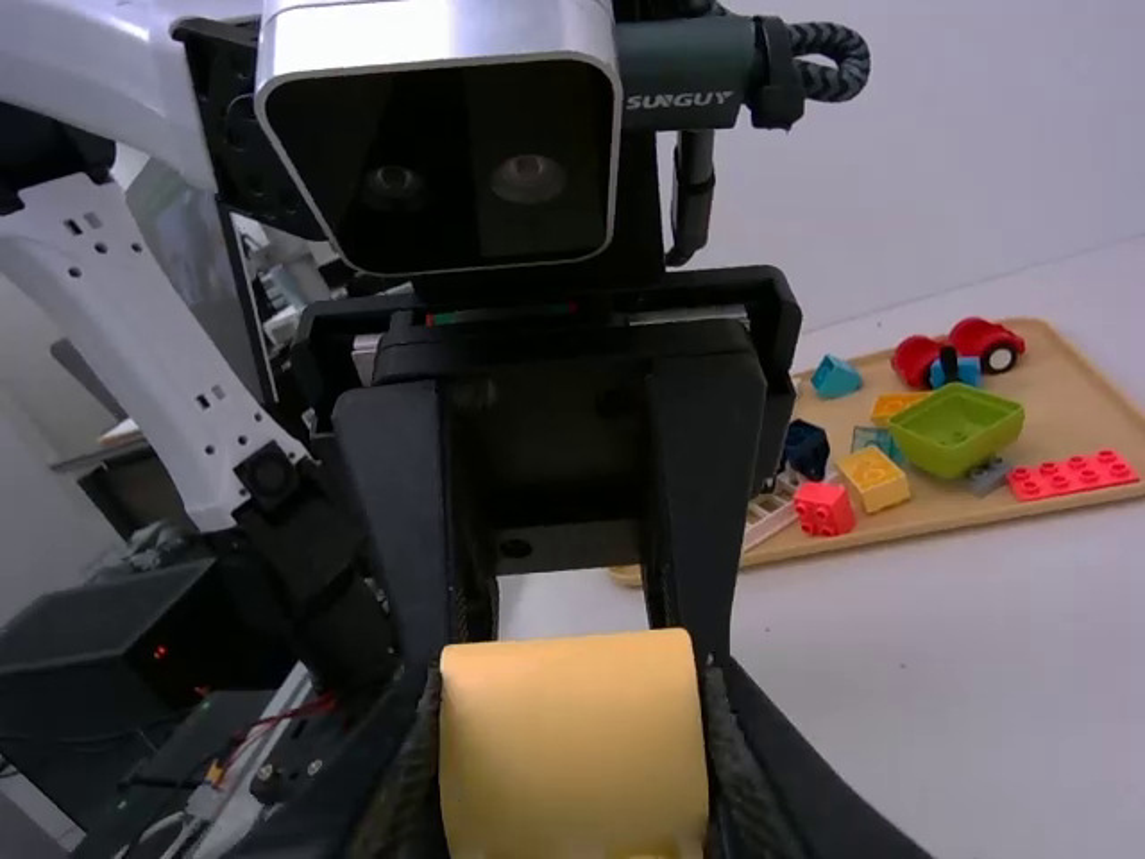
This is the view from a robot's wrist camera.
the green block located at (952, 430) or the red car nearer to camera
Answer:
green block
How wide does the hand have to open to take the green block located at (952, 430) in cm? Just the number.
Answer:
7.4
Using depth, how far is the green block located at (952, 430) from the red car located at (988, 340) in cm? Just the number.
Answer:
13.1
